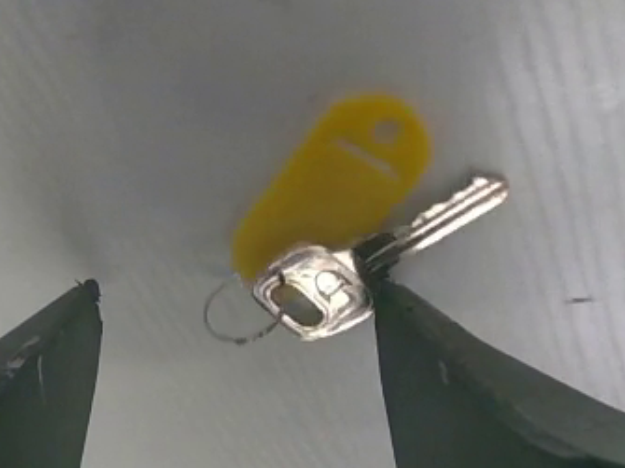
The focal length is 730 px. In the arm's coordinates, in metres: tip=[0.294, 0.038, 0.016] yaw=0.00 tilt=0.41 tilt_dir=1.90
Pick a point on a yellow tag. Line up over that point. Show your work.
Yellow tag: pixel (362, 157)
Going straight down, the gripper lands at: (241, 280)
Gap right in the image ≈ 0.023 m
Gap up in the image ≈ 0.030 m
Image right, in the arm's axes = (cos(yaw), sin(yaw)) = (cos(0.00), sin(0.00)) = (1.000, 0.000)
Image up, in the arm's axes = (-sin(yaw), cos(yaw)) = (0.000, 1.000)
Move = gap right * image right + gap up * image up = 0.023 * (1.000, 0.000) + 0.030 * (0.000, 1.000) = (0.023, 0.030) m
Target = tip + move = (0.294, 0.038) + (0.023, 0.030) = (0.317, 0.068) m
Length of the move = sqrt(0.023^2 + 0.030^2) = 0.038 m
Lined up before the move (within 0.02 m)? 0.038 >= 0.02, so no
